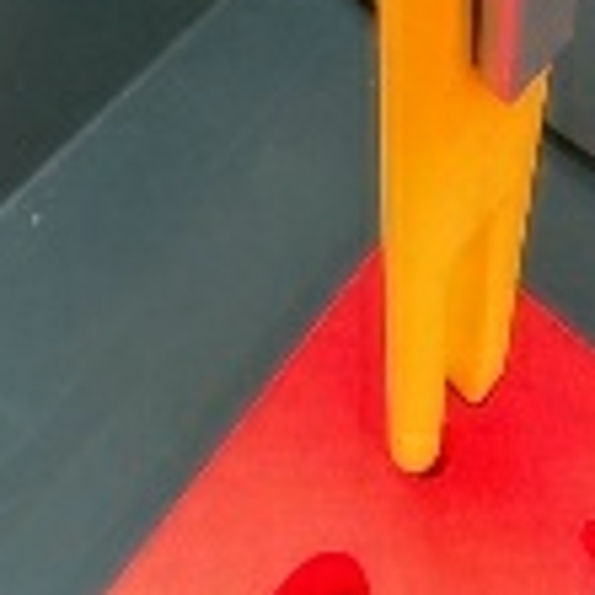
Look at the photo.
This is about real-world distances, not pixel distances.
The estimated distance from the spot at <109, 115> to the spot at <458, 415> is 20.8 cm.
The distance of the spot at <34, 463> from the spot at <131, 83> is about 14.3 cm.
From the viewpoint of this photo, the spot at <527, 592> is 23.5 cm away.
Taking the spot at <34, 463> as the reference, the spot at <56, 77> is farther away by 5.2 cm.
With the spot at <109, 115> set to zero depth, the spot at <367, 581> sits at -15.0 cm.
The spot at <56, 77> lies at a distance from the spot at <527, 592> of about 25.3 cm.
